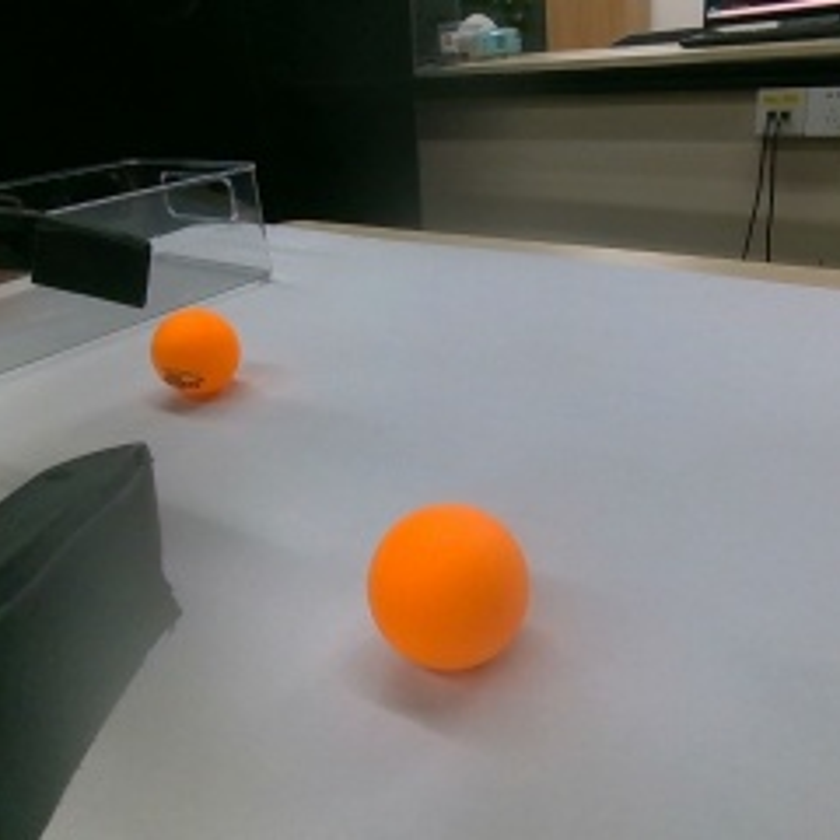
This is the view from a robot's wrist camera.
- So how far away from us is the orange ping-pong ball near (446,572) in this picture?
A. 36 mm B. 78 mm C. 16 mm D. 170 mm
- D. 170 mm
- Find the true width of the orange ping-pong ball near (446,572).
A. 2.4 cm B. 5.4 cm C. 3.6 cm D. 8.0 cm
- C. 3.6 cm
